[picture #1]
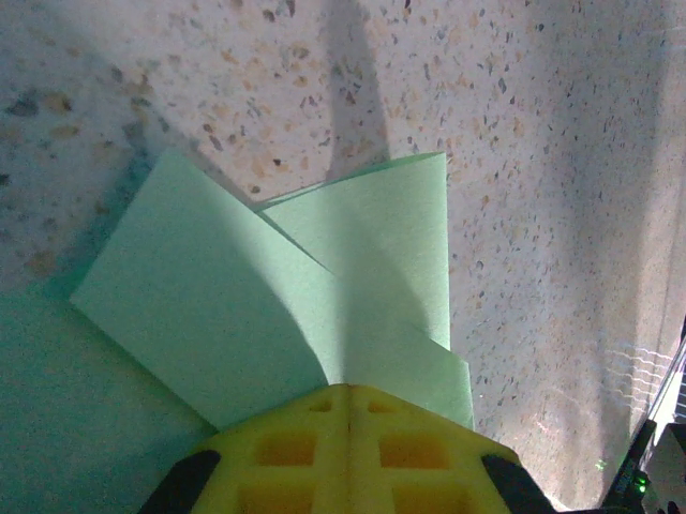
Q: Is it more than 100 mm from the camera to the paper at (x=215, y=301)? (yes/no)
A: No
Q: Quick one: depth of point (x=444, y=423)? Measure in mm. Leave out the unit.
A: 73
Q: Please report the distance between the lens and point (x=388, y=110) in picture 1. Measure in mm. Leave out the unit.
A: 88
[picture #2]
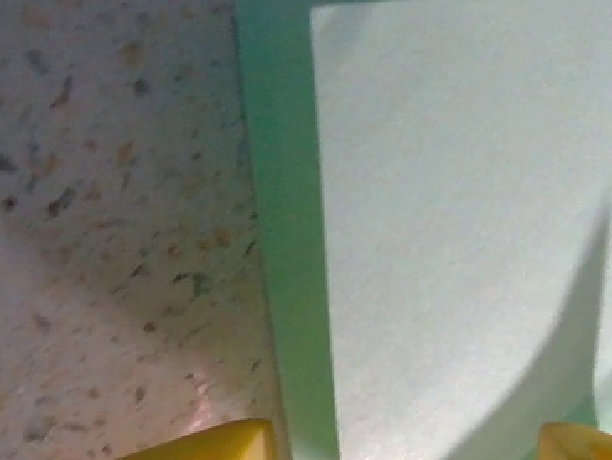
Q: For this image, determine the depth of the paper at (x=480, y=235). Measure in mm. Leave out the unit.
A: 103
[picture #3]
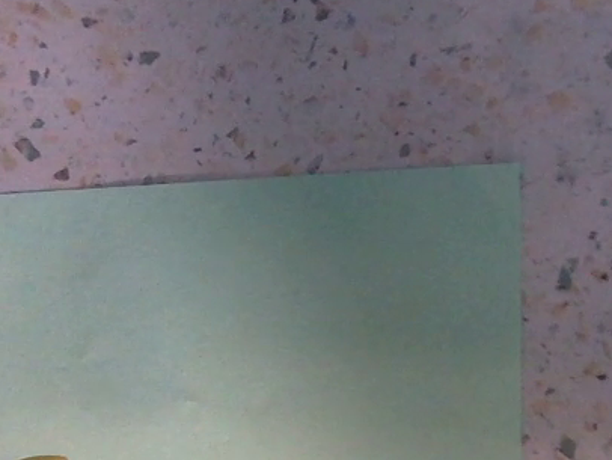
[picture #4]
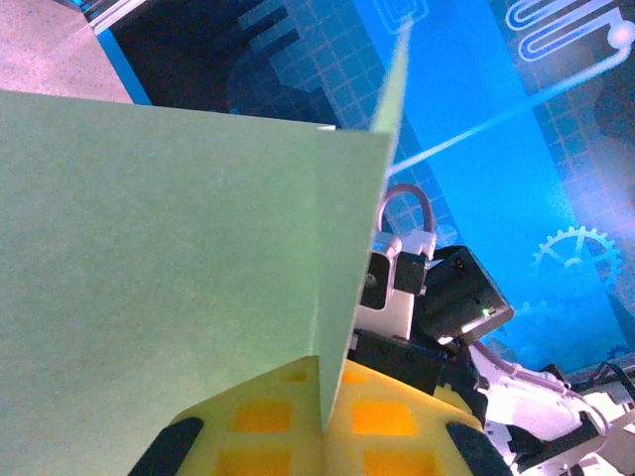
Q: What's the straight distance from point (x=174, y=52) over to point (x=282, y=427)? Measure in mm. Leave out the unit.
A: 808
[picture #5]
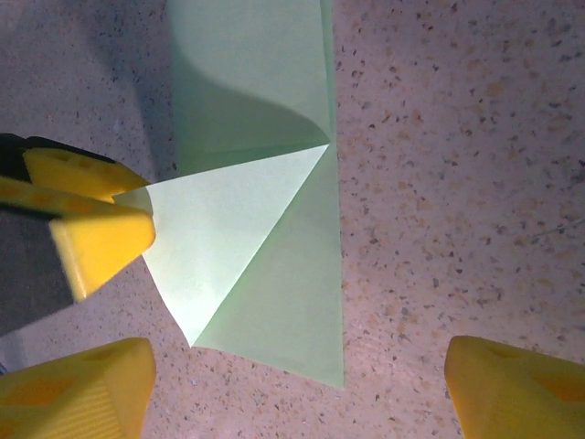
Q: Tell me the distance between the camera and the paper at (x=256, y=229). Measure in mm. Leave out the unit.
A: 167
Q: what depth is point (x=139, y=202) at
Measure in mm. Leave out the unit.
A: 155
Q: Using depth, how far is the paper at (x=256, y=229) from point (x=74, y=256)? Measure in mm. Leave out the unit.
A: 73
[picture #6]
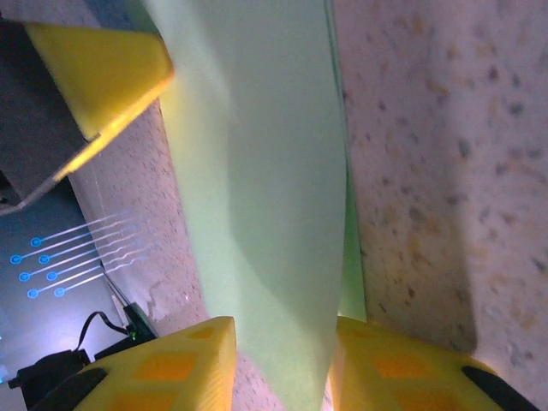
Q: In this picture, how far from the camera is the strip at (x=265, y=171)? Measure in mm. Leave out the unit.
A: 100
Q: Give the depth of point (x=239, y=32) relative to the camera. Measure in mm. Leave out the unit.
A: 87
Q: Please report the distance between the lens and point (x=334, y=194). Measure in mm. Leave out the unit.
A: 80
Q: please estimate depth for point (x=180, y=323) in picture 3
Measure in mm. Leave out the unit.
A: 111
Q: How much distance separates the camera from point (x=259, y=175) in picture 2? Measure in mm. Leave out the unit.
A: 97
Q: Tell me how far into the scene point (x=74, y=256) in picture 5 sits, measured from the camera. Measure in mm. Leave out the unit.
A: 127
